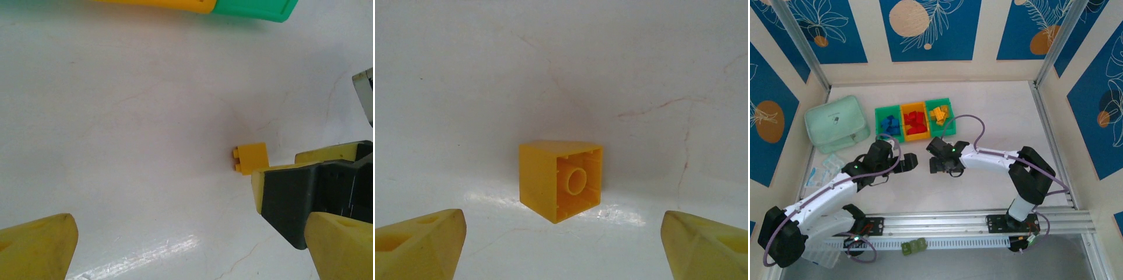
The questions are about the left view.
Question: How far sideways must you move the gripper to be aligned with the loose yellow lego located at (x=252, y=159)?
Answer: 0.067 m right, approximately.

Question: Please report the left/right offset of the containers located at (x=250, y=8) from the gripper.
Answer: 0.064 m right, approximately.

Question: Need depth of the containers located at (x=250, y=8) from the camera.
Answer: Its depth is about 0.239 m.

